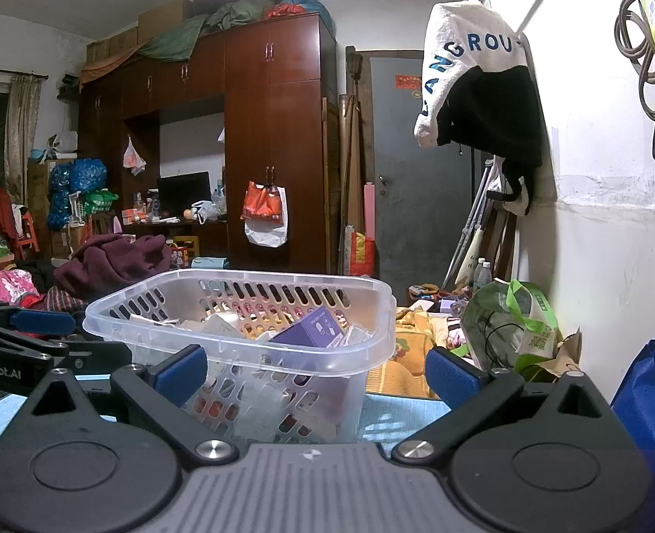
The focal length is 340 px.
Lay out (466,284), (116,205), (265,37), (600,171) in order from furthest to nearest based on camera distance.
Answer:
1. (116,205)
2. (265,37)
3. (466,284)
4. (600,171)

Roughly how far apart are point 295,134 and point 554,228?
6.119 feet

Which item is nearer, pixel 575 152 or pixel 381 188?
pixel 575 152

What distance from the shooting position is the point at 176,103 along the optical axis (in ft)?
8.134

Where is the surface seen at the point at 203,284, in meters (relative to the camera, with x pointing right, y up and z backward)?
(-0.160, -0.024, -0.423)

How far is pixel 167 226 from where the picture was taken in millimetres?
2852

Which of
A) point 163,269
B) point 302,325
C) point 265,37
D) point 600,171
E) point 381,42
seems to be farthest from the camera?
point 381,42

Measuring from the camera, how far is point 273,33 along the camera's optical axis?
2.178 meters

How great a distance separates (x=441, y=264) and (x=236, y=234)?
5.262 feet

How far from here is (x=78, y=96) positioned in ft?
9.180

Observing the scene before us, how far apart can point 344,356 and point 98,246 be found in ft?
3.811

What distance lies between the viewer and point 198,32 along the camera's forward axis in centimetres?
227.9

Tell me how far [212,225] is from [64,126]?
7.872 ft

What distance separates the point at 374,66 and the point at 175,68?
66.60 inches

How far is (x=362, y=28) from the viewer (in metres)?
2.519

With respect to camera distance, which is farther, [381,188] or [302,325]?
[381,188]

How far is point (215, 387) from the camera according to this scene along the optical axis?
0.840 ft

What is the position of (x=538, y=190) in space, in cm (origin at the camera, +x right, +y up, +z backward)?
(78.6, 28.3, -108.6)

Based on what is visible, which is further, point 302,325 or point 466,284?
point 466,284

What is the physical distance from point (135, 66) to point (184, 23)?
2.136 feet

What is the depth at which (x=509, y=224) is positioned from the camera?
134.3 centimetres

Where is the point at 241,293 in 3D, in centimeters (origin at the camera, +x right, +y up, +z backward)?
(-10.5, -3.3, -41.4)

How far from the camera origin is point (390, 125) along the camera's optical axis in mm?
2463
